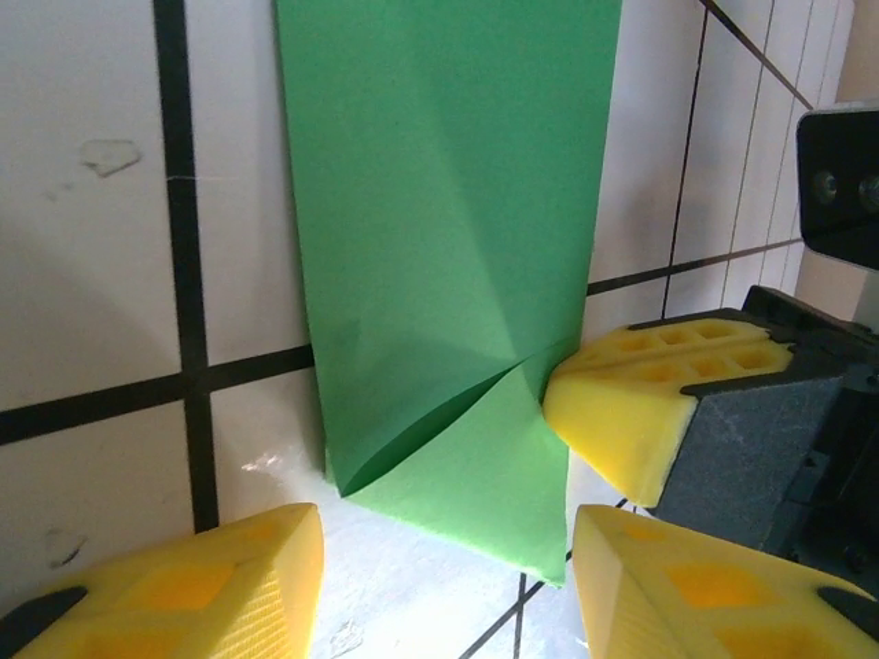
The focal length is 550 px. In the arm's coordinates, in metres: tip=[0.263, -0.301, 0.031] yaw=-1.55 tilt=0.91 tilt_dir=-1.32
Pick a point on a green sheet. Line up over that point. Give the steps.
Green sheet: at (447, 120)
Where the gripper would land: (364, 490)
Error right in the image ≈ 0.024 m
Error up in the image ≈ 0.070 m
Image right, in the arm's axes = (cos(yaw), sin(yaw)) = (cos(-1.55), sin(-1.55)) = (0.021, -1.000)
Image up, in the arm's axes = (-sin(yaw), cos(yaw)) = (1.000, 0.021)
Move = error right * image right + error up * image up = 0.024 * (0.021, -1.000) + 0.070 * (1.000, 0.021) = (0.071, -0.023) m
Goal = tip + move = (0.263, -0.301) + (0.071, -0.023) = (0.334, -0.324) m
Distance to move = sqrt(0.071^2 + (-0.023)^2) = 0.075 m
Lined up before the move (within 0.02 m)? 0.075 >= 0.02, so no
